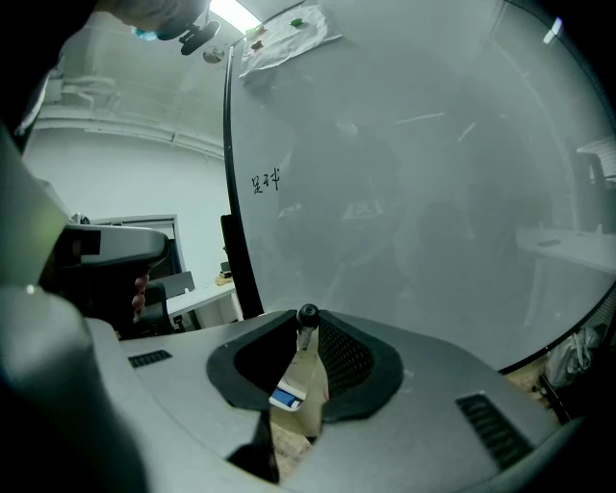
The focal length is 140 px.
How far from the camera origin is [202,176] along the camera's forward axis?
1.959 m

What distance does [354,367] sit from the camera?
0.198 ft

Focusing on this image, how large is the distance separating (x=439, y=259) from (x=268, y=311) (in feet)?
0.763

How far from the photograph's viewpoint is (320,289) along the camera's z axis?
0.169m

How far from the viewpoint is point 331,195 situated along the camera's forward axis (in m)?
0.149

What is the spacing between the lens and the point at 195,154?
6.067 ft

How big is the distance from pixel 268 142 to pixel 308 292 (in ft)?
0.677

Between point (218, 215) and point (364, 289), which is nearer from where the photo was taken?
point (364, 289)

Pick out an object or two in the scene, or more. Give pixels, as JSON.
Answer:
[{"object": "blue label", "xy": [284, 397]}]

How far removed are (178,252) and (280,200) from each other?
7.614ft

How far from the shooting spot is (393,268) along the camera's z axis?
13.3 centimetres

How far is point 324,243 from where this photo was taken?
15.9 centimetres

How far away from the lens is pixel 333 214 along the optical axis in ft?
0.495

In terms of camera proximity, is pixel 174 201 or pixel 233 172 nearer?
pixel 233 172

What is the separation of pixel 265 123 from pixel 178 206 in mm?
2313

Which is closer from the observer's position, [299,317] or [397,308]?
[299,317]

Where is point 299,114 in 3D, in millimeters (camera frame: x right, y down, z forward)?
(-10, -163, 147)

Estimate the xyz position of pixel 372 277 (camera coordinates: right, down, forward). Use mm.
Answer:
(68, 36, 142)
